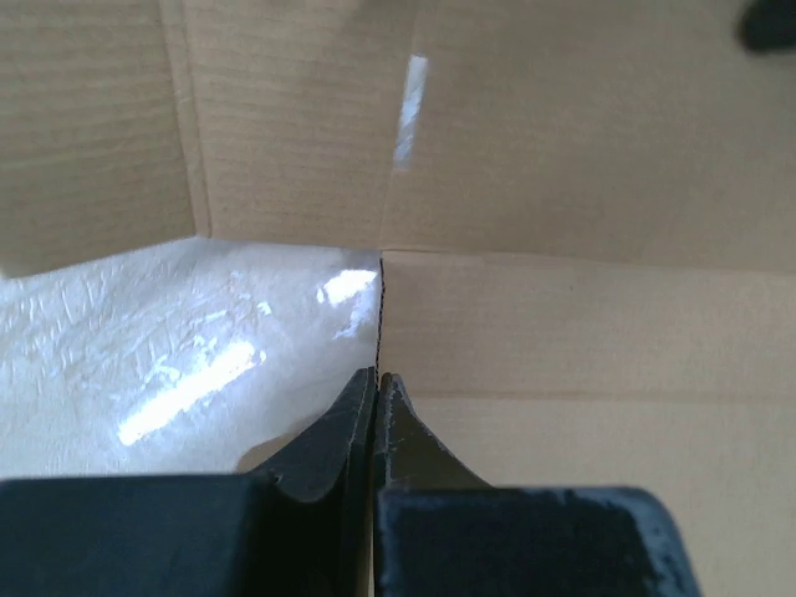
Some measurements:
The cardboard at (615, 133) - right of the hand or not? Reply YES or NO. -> YES
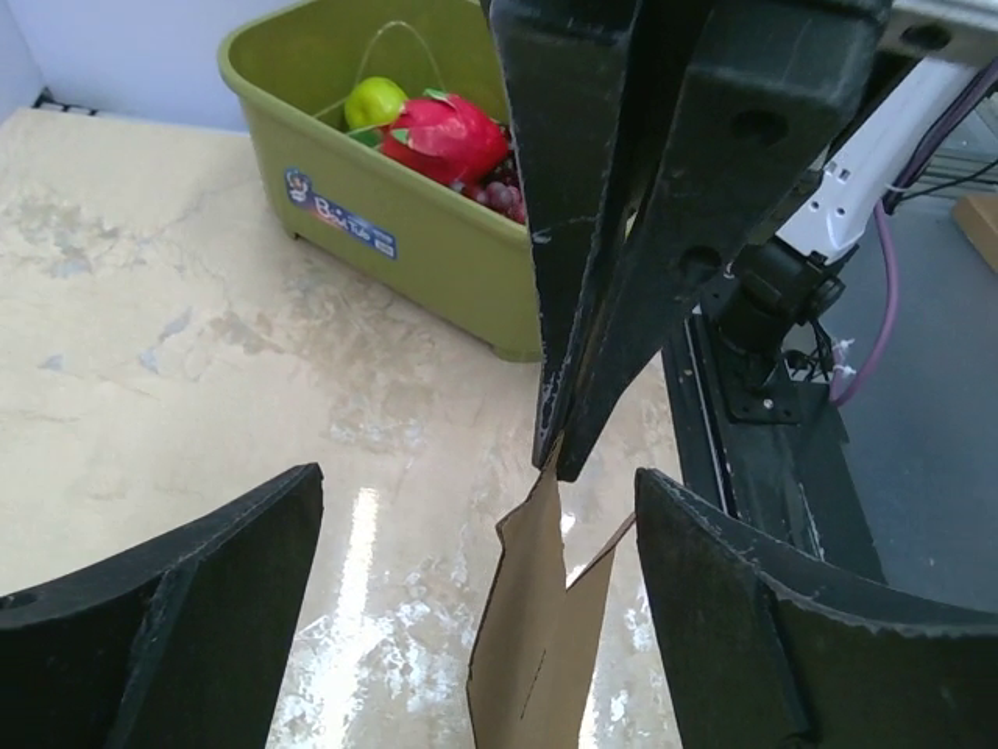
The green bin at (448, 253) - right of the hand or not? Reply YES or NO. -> NO
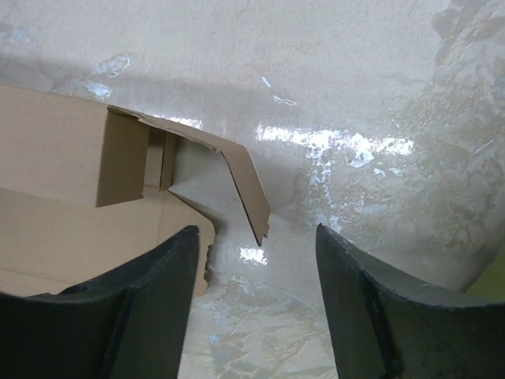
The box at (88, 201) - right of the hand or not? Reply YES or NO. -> NO
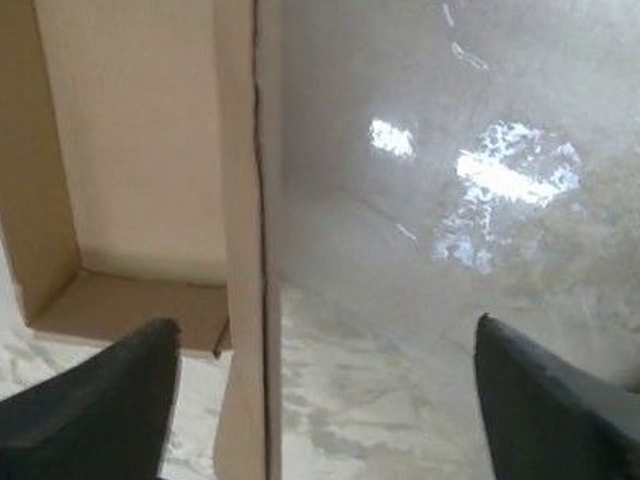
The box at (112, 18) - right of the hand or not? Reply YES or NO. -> NO
